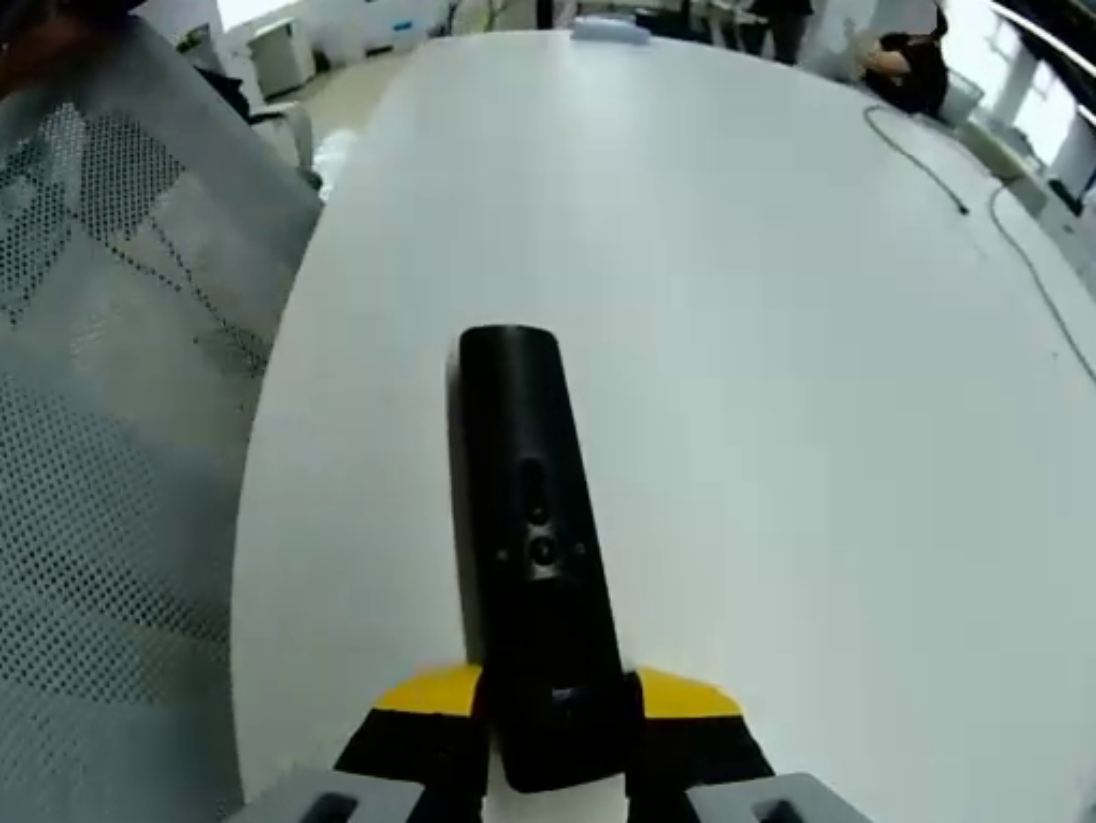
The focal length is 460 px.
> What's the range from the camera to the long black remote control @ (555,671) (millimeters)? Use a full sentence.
The range from the camera to the long black remote control @ (555,671) is 106 millimeters.
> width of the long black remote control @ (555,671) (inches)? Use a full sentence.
The width of the long black remote control @ (555,671) is 1.4 inches.
